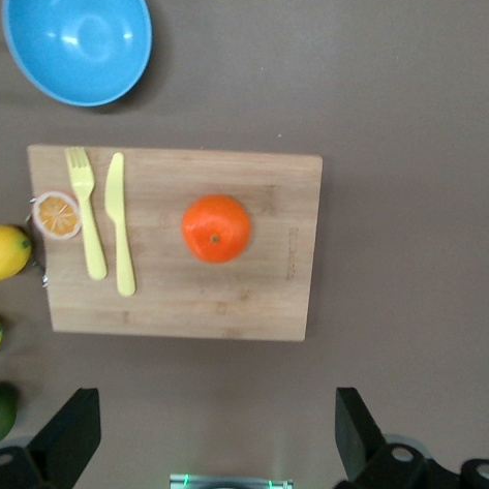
**Question:** Suppose a light puff of air blows the yellow knife at (115, 209) slightly toward the camera's left. Do the yellow knife at (115, 209) and the orange at (216, 224) end up further apart or closer together?
**Answer:** further apart

**Question:** If the arm's fingers were set just wide enough for the cutting board at (253, 297), would they be too wide for the orange at (216, 224)?
**Answer:** yes

**Question:** With a horizontal ruler's zero at the left edge of the photo, which has the larger reading, the yellow knife at (115, 209) or the orange at (216, 224)?
**Answer:** the orange

